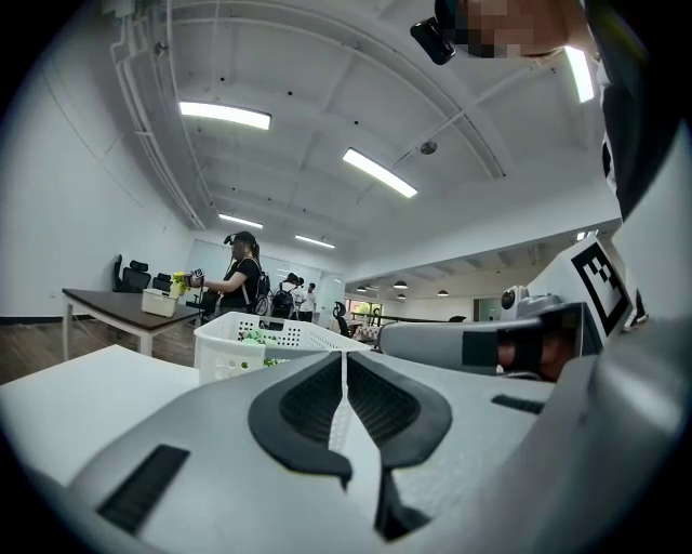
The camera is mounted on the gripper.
The depth of the basket seen at column 251, row 345 is 0.17 metres.
From point column 201, row 200 to the basket seen at column 251, row 345 it is 5.76 metres.
The estimated distance from point column 327, row 227 to point column 420, row 177 is 3.12 metres.
The depth of point column 201, row 200 is 3.62 metres.
In this image, the depth of point column 420, row 177 is roughly 2.77 metres.
Along the camera's viewing axis, point column 437, row 237 is 3.12 metres out.
Comparing point column 281, row 153 and point column 319, row 315, the more distant object is point column 319, row 315.
